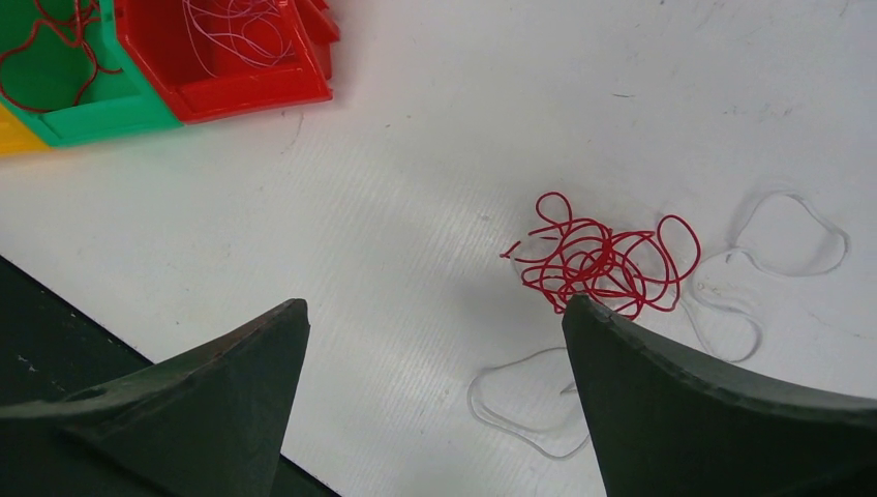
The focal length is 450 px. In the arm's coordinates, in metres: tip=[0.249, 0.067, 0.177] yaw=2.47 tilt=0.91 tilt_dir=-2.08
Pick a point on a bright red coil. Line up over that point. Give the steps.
Bright red coil: pixel (588, 266)
Where the gripper would land: (488, 281)
Offset right in the picture ≈ 0.067 m
Offset up in the picture ≈ 0.011 m
Picture right, in the arm's axes = (cos(yaw), sin(yaw)) = (cos(2.47), sin(2.47)) = (-0.783, 0.622)
Picture up, in the arm's axes = (-sin(yaw), cos(yaw)) = (-0.622, -0.783)
Move = offset right × picture right + offset up × picture up = 0.067 × (-0.783, 0.622) + 0.011 × (-0.622, -0.783) = (-0.059, 0.033) m
New position = tip + move = (0.249, 0.067) + (-0.059, 0.033) = (0.190, 0.100) m
Distance to move = √((-0.059)² + 0.033²) = 0.068 m
Lined up to begin with (within 0.02 m)? 0.068 ≥ 0.02, so no
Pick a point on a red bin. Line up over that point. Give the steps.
Red bin: pixel (211, 87)
Where the gripper would land: (488, 281)
Offset right in the picture ≈ -0.184 m
Offset up in the picture ≈ 0.133 m
Picture right, in the arm's axes = (cos(yaw), sin(yaw)) = (cos(2.47), sin(2.47)) = (-0.783, 0.622)
Picture up, in the arm's axes = (-sin(yaw), cos(yaw)) = (-0.622, -0.783)
Move = offset right × picture right + offset up × picture up = -0.184 × (-0.783, 0.622) + 0.133 × (-0.622, -0.783) = (0.061, -0.219) m
New position = tip + move = (0.249, 0.067) + (0.061, -0.219) = (0.310, -0.152) m
Distance to move = √(0.061² + (-0.219)²) = 0.227 m
Lined up to begin with (within 0.02 m)? 0.227 ≥ 0.02, so no
